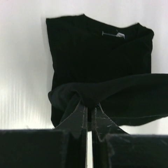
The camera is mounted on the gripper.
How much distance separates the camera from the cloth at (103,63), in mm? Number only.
349
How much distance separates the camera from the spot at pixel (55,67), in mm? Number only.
307
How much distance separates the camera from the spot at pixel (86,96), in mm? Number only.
135
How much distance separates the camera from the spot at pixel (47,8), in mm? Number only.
295
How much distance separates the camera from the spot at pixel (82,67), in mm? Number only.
330
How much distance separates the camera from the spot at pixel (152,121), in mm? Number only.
432
